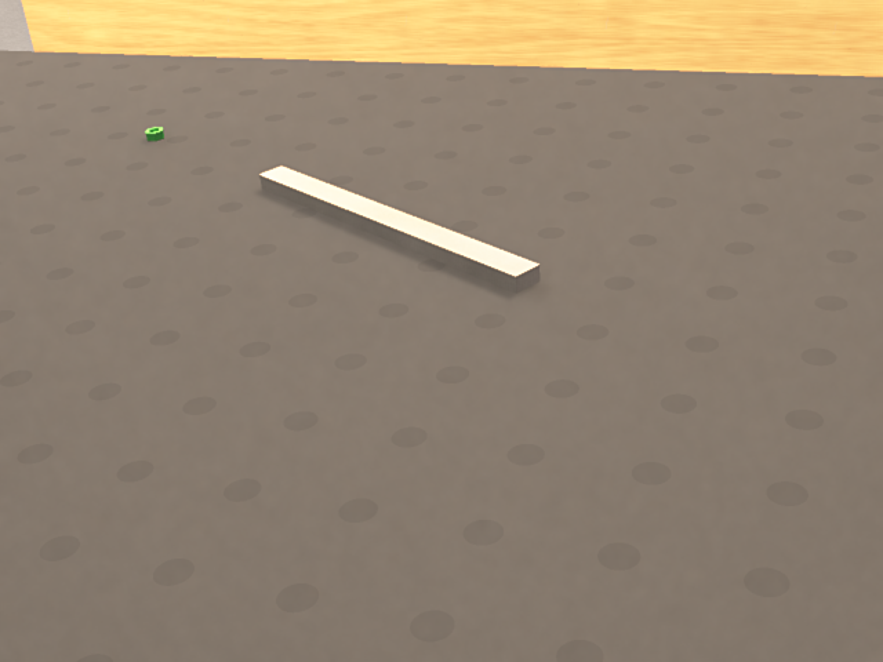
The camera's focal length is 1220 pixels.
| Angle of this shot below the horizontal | 29° |
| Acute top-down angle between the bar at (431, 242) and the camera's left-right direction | 48° |
